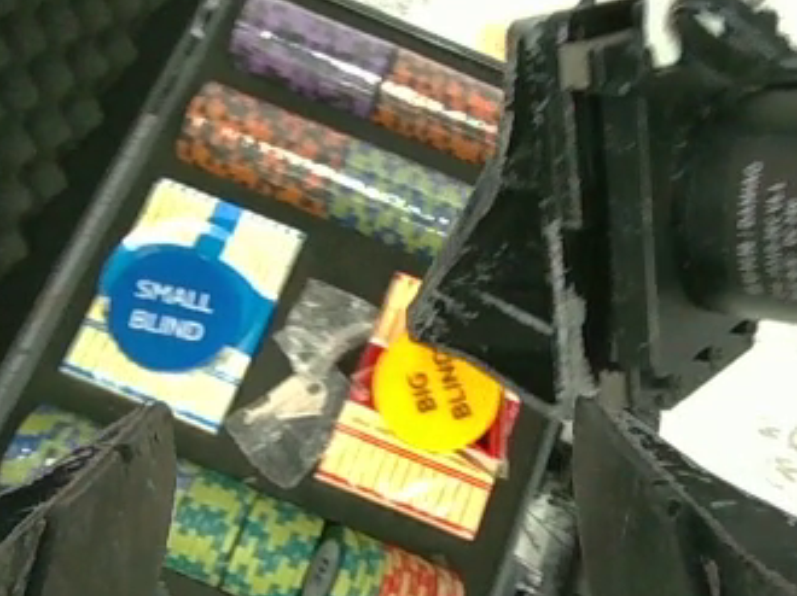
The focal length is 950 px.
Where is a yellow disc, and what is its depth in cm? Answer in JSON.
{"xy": [431, 394], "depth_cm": 36.3}
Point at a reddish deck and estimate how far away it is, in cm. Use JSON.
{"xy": [404, 469], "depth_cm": 36.8}
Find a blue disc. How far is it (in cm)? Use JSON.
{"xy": [179, 295], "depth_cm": 36.4}
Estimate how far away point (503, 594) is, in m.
0.371
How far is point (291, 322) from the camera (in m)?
0.381
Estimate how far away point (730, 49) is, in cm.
21.8
